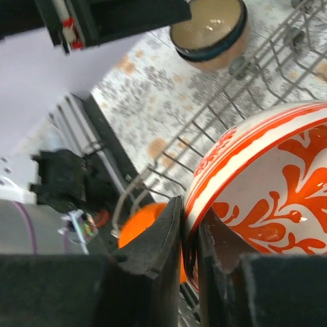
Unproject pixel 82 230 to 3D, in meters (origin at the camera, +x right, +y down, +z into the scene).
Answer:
(-0.152, 0.128, 0.574)

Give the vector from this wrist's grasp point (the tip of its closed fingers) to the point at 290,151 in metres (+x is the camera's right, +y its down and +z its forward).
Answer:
(0.058, -0.027, 0.010)

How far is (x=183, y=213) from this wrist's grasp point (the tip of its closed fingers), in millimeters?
30

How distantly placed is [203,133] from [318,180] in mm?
314

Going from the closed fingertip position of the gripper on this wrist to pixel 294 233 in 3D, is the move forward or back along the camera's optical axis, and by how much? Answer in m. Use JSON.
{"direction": "forward", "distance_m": 0.025}

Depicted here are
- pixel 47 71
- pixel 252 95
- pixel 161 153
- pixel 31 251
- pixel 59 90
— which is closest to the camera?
pixel 252 95

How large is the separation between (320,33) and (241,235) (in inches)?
18.31

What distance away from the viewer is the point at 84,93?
734 millimetres

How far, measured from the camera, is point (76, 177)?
464mm

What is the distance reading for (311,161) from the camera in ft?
0.529

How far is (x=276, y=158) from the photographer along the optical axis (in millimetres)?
162

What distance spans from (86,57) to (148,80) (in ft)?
0.620

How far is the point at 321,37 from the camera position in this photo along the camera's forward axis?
0.431m

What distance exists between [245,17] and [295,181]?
1.165ft

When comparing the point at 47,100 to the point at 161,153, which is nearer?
the point at 161,153

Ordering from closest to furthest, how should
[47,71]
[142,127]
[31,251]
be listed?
[142,127], [31,251], [47,71]

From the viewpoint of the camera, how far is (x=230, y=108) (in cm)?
48.1

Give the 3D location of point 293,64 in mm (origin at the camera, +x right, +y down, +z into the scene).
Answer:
(203, -155, 442)

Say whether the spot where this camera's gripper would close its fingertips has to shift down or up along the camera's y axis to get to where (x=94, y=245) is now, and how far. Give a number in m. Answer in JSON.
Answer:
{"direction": "down", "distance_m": 0.128}

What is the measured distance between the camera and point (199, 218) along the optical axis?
10.7cm

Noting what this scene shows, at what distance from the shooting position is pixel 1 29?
21.3 centimetres

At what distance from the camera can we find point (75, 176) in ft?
1.514

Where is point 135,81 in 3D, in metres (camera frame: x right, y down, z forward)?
(-0.058, -0.170, 0.628)

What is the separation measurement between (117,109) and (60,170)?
22.3 centimetres

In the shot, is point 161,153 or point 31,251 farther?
point 31,251

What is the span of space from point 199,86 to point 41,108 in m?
0.414

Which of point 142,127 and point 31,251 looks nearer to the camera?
point 142,127
